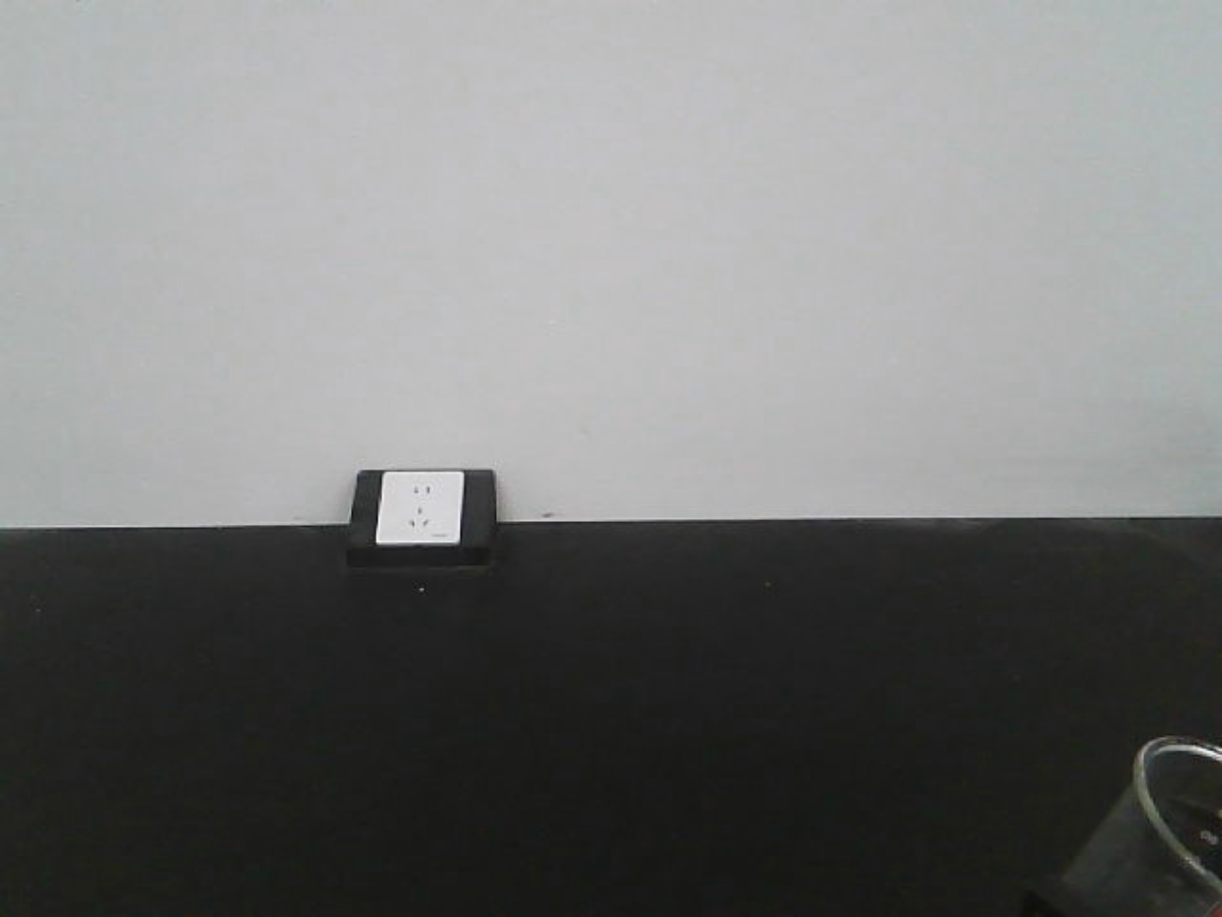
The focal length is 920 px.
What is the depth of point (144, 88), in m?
0.85
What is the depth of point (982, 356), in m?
1.00
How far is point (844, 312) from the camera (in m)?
0.96
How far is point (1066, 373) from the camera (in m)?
1.01
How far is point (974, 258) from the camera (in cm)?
95.5
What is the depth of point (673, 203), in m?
0.91
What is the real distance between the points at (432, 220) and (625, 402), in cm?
27.5
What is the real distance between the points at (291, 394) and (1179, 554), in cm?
97.7
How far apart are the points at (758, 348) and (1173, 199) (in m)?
0.43
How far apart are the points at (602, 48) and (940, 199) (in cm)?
36.5
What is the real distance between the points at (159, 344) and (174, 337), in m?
0.02
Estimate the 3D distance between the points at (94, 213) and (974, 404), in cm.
92.8
